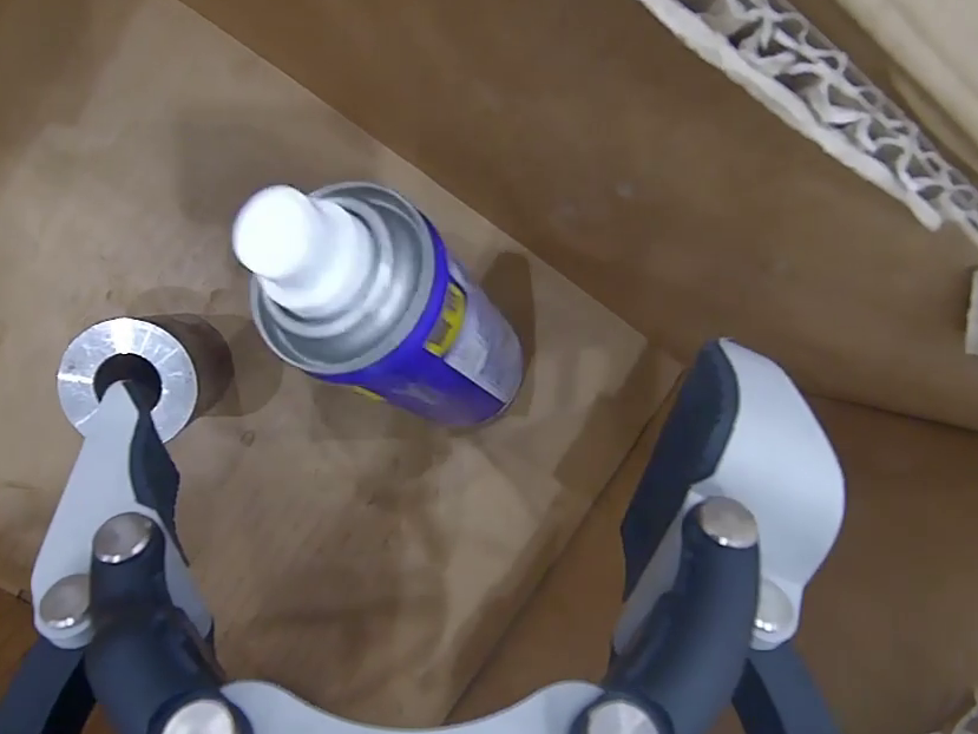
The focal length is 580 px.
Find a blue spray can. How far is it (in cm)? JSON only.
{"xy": [358, 292], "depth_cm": 10.6}
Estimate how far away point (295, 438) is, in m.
0.217
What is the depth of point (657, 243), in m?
0.138
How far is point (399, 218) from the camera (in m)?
0.112
